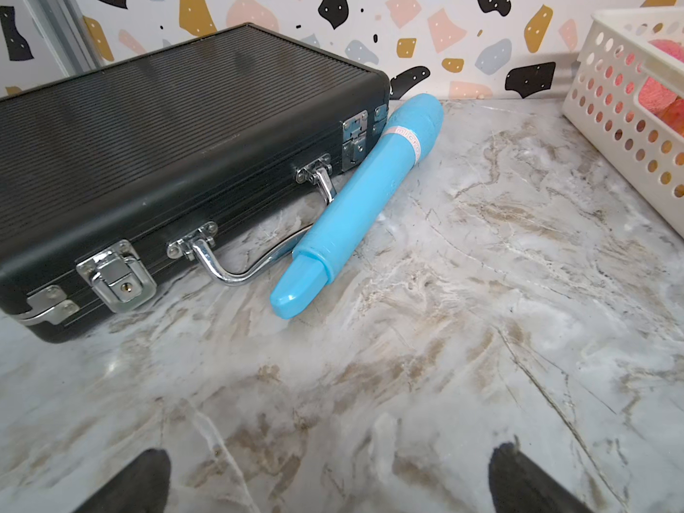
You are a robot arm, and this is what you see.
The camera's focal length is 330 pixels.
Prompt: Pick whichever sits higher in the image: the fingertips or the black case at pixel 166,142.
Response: The black case at pixel 166,142 is higher in the image.

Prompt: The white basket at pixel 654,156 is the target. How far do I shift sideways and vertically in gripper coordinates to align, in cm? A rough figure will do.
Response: It's 25 cm right and 5 cm up.

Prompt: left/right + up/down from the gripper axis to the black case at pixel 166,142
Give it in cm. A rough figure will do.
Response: I'd say 10 cm left and 7 cm up.

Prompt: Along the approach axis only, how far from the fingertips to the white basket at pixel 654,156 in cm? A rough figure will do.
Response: Close to 20 cm.

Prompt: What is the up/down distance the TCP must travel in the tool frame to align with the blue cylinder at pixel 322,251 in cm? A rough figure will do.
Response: Go 1 cm up.

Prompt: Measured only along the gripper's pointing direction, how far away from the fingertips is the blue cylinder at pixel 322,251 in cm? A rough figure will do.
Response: Looks like 12 cm.

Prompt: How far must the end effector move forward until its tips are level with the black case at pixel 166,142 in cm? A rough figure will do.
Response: Estimated 16 cm.

